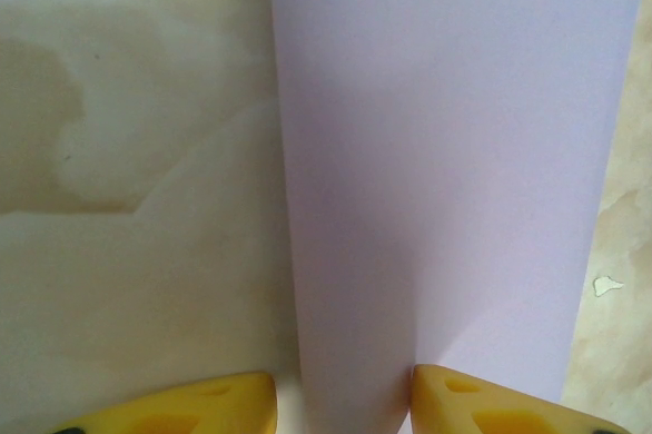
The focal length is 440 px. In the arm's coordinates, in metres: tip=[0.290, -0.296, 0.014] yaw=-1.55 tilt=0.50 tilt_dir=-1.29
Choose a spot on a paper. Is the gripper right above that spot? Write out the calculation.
Paper: pixel (452, 82)
Spot straight below the gripper: (335, 385)
Error right in the picture ≈ 0.024 m
Error up in the picture ≈ 0.062 m
Picture right, in the arm's axes = (cos(yaw), sin(yaw)) = (cos(-1.55), sin(-1.55)) = (0.021, -1.000)
Picture up, in the arm's axes = (-sin(yaw), cos(yaw)) = (1.000, 0.021)
Move = error right · picture right + error up · picture up = 0.024 · (0.021, -1.000) + 0.062 · (1.000, 0.021) = (0.063, -0.023) m
Goal = tip + move = (0.290, -0.296) + (0.063, -0.023) = (0.353, -0.319) m
Length of the move = √(0.063² + (-0.023)²) = 0.067 m
Lined up (within 0.02 m)? 0.067 ≥ 0.02, so no
